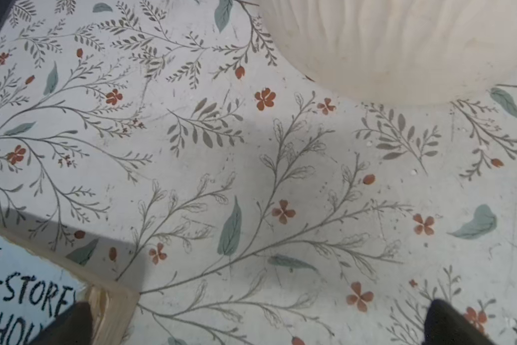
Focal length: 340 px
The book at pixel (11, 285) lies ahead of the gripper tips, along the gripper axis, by 81 mm.
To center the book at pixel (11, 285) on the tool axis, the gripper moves 150 mm to the left and 87 mm down.
